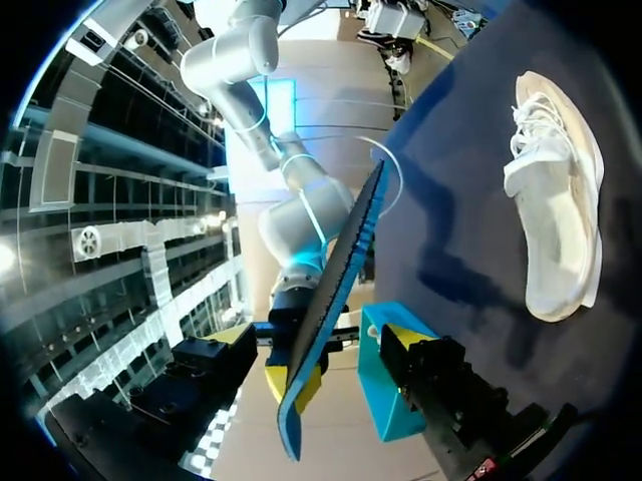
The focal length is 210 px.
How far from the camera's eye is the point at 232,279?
6.801 meters

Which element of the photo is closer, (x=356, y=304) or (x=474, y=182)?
(x=474, y=182)

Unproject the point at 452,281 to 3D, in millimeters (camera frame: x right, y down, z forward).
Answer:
(296, 79, 399)

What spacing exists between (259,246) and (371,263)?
1284mm

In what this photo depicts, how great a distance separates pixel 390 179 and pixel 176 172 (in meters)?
6.143

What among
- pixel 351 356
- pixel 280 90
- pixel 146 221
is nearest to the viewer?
pixel 280 90

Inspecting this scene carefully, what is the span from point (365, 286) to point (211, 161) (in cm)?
640.5

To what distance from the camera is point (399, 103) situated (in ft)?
6.253

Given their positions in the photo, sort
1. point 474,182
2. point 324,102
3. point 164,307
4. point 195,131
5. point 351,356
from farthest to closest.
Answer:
point 195,131 → point 164,307 → point 351,356 → point 324,102 → point 474,182

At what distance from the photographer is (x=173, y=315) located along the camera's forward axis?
13.432 ft

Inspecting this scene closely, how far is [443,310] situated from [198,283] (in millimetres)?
6058

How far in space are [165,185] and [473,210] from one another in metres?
6.085

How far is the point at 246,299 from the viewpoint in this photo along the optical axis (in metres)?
6.894

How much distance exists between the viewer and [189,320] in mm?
4949

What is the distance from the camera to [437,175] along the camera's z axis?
441 mm

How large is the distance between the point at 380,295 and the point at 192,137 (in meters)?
6.727

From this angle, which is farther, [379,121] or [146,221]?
[146,221]

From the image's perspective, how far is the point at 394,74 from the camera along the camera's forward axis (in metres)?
1.813

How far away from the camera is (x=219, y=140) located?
19.408 ft

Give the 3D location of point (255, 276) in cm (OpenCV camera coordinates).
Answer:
(-78.2, 37.6, 250.2)

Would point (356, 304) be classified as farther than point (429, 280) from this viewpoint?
Yes

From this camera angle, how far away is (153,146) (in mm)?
3403

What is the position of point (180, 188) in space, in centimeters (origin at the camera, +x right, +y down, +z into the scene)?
(-393.4, -160.1, 492.3)
